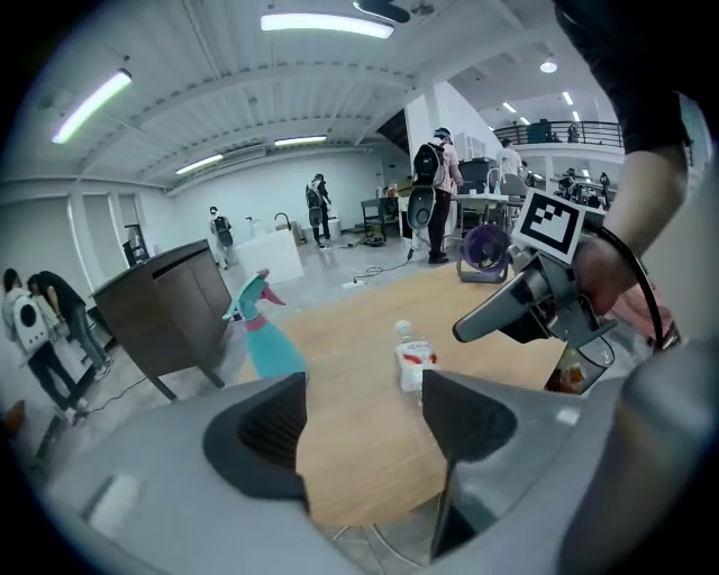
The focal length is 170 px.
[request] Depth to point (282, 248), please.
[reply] 1.9 m.
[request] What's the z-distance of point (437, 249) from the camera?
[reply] I'd say 1.9 m.
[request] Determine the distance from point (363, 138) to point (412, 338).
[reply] approx 5.4 m
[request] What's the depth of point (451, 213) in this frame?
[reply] Approximately 2.2 m.
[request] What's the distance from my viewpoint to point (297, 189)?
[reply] 4.3 m.
